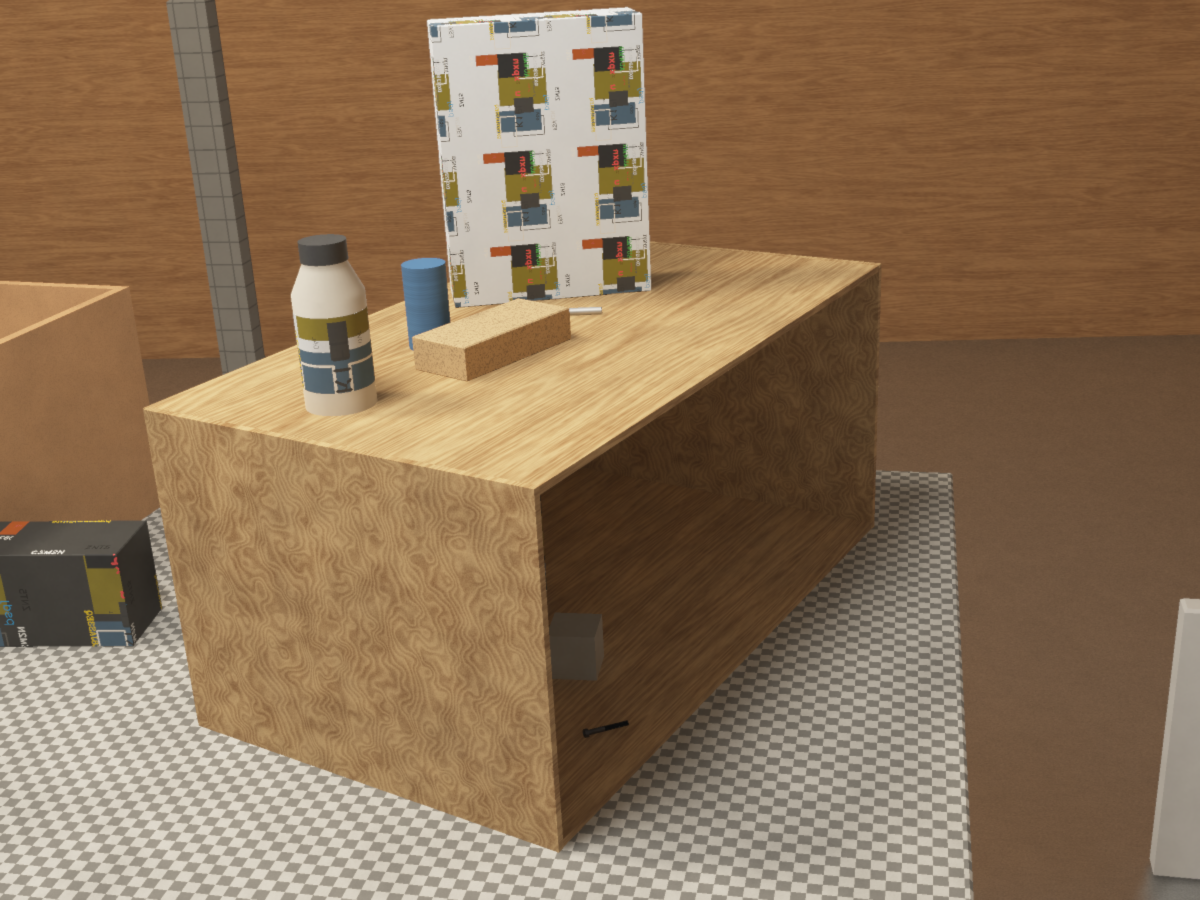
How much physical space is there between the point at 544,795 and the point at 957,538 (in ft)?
7.05

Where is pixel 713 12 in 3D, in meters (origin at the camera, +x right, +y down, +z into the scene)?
(0.301, -1.158, 3.779)

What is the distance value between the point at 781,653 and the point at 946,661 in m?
0.12

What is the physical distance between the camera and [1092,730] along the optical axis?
2.22 m

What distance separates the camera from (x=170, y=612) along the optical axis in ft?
3.91

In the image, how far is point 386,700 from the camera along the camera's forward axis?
908 millimetres

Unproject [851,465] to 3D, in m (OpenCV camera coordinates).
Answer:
(0.224, 0.014, 1.269)

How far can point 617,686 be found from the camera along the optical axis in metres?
1.04

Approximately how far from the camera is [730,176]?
3.94 m

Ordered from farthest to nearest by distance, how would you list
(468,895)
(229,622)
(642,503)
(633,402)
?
(642,503)
(229,622)
(633,402)
(468,895)

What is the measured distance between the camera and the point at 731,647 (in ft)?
3.56

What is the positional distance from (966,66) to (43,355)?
10.140 feet

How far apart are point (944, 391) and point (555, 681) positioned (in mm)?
2802

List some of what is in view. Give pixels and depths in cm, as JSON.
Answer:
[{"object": "cylinder", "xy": [425, 295], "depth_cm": 100.9}, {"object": "bolt", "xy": [604, 728], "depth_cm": 98.1}]

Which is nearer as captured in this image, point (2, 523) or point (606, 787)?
point (606, 787)

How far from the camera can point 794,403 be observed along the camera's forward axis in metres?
1.28

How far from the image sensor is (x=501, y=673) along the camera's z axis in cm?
84.5

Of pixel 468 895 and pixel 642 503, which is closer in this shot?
pixel 468 895
